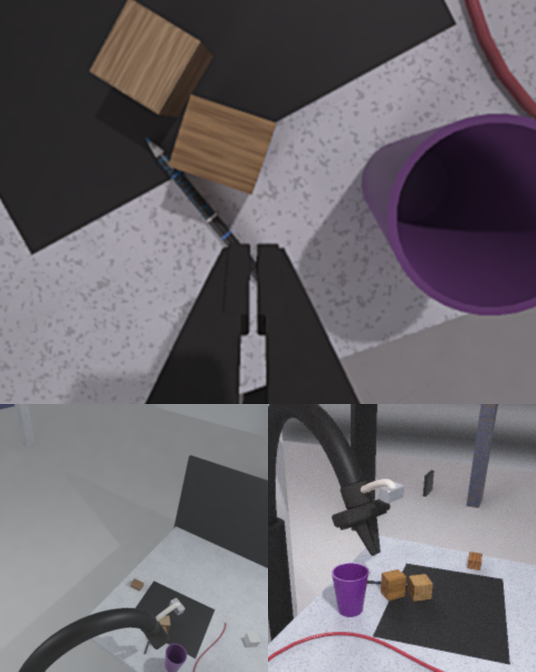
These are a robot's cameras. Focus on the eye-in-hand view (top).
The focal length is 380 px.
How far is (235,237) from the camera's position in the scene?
222 millimetres

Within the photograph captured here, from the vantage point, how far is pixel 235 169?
0.17 m

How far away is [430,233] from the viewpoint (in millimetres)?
201

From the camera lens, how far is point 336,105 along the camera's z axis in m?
0.21

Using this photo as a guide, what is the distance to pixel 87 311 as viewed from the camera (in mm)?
237

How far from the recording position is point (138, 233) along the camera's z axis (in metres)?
0.23

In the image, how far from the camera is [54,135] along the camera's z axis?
0.710ft

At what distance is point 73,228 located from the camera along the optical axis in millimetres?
227

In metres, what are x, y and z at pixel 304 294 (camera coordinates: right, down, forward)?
(0.010, 0.026, 0.116)

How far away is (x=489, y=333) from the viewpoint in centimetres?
68.8

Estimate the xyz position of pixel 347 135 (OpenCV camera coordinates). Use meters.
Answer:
(0.045, -0.038, 0.214)

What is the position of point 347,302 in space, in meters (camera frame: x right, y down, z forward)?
(0.046, 0.058, 0.232)

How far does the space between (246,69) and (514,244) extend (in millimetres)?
151
